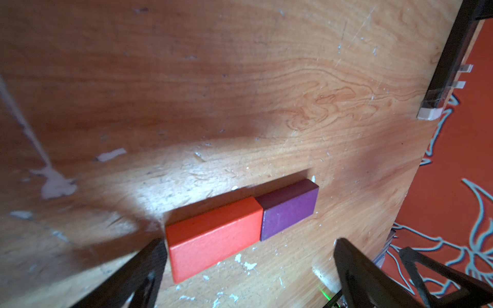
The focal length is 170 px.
Sweeping the purple block near <288, 204> farther from the orange-red block near <208, 238>: fingers go on which side of the purple block near <288, 204>, right or left, in the camera view?
A. right B. left
B.

From the camera's view, a person staring at the purple block near <288, 204> hears 'look at the orange-red block near <208, 238>'. Which way do they turn, left or right?
A. right B. left
B.

